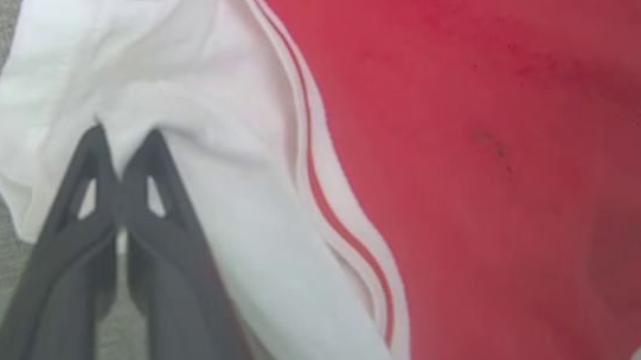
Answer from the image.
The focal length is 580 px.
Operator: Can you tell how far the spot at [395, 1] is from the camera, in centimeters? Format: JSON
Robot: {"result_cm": 20.1}
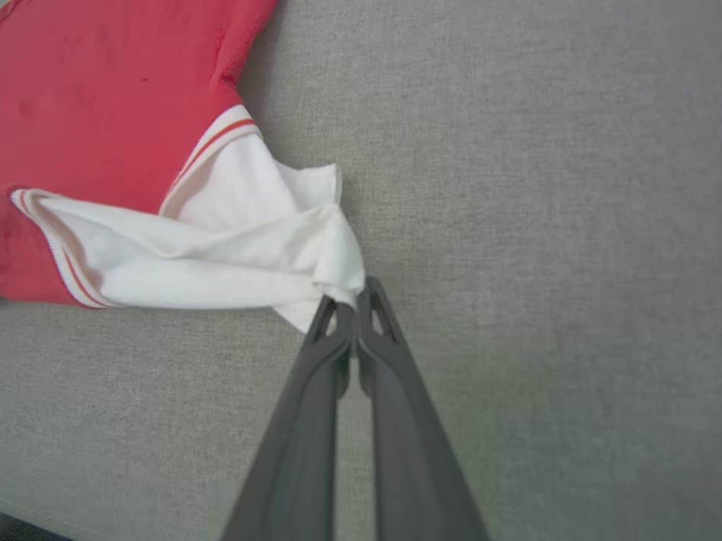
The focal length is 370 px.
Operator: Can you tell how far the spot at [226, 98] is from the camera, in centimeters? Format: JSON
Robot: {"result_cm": 19.1}
